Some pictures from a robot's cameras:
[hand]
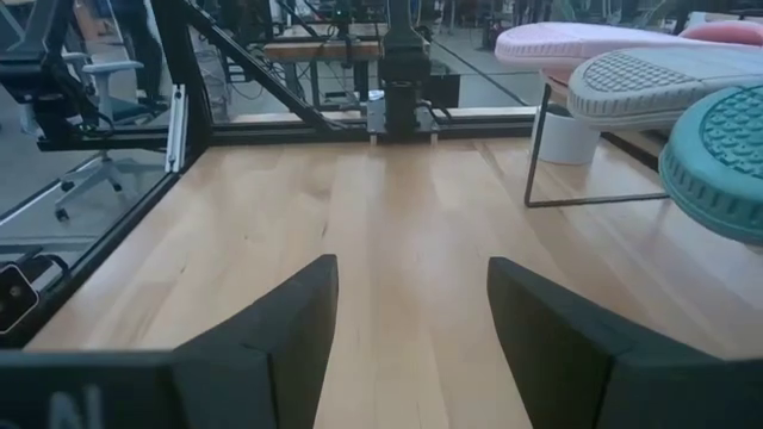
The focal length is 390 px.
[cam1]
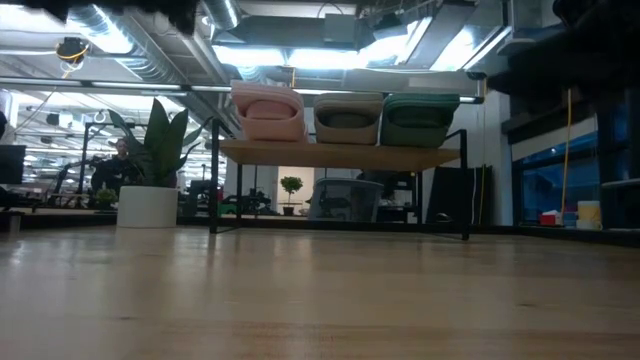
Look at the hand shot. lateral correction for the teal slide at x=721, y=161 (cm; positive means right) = 9.9
